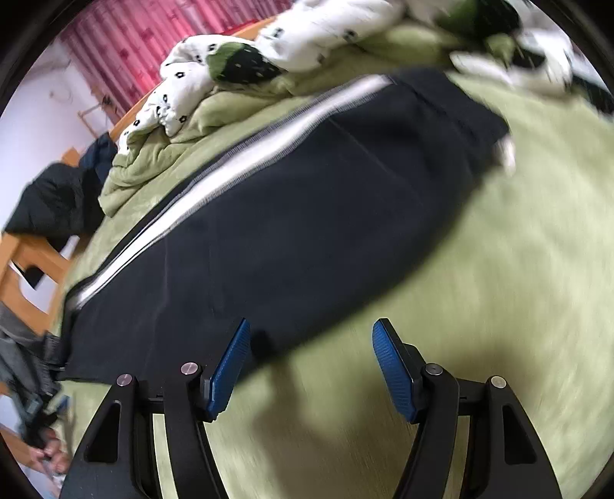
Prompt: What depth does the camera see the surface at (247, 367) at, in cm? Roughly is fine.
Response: 14 centimetres

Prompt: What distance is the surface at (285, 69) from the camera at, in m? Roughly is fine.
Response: 0.38 metres

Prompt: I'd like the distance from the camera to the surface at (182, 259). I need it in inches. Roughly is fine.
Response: 7 inches

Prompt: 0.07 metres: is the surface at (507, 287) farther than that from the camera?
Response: yep

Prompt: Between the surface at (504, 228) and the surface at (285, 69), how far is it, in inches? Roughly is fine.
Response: 19 inches

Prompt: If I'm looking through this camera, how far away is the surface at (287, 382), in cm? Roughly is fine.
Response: 13 centimetres

